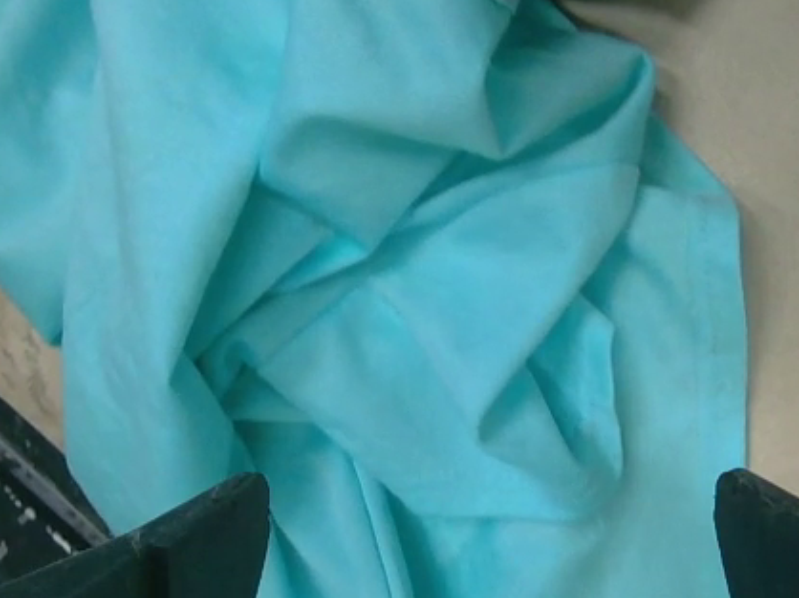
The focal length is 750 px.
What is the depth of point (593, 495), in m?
0.24
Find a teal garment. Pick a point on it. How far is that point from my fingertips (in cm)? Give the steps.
Where the fingertips would meet: at (490, 485), depth ~ 15.0 cm
Teal garment: at (358, 232), depth ~ 22.6 cm
Forward = object depth - fingertip depth = 22.6 - 15.0 = 7.6 cm
Right of the fingertips ~ -4.0 cm
Down from the fingertips ~ -6.8 cm
Straight-line distance = sqrt(forward**2 + right**2 + down**2) = sqrt(7.6**2 + (-4.0)**2 + (-6.8)**2) = 11.0 cm
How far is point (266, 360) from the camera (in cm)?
25.7
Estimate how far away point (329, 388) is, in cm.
25.6
